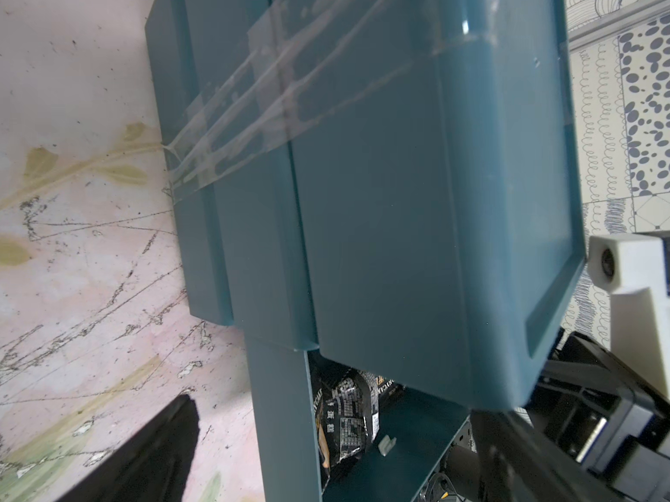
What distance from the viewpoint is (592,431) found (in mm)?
157

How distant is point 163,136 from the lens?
21.5cm

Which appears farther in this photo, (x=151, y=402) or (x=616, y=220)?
(x=616, y=220)

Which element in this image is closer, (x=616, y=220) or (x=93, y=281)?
(x=93, y=281)

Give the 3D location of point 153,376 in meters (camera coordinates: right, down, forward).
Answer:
(-0.131, 0.085, 0.212)

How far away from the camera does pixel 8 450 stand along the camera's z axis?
6.41 inches

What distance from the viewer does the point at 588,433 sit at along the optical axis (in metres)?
0.159

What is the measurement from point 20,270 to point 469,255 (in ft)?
0.771

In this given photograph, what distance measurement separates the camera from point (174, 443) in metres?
0.083

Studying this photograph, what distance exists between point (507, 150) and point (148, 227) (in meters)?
0.229

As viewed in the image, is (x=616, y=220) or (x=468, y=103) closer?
(x=468, y=103)

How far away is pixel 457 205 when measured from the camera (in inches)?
2.64

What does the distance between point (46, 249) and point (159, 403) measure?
121mm

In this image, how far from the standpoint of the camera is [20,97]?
6.69 inches

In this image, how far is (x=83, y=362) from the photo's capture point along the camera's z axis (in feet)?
0.608

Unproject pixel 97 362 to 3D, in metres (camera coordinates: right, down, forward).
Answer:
(-0.154, 0.068, 0.190)

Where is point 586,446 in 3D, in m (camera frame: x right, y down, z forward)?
(0.135, 0.099, 0.158)

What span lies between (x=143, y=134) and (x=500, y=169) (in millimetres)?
241

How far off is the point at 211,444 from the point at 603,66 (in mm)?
924

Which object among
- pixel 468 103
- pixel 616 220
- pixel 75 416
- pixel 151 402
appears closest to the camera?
pixel 468 103

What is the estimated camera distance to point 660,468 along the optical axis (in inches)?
5.79

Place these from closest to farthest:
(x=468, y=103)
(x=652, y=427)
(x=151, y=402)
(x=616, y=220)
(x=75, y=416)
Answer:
(x=468, y=103) < (x=652, y=427) < (x=75, y=416) < (x=151, y=402) < (x=616, y=220)

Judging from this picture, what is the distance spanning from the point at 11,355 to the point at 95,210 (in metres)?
0.088
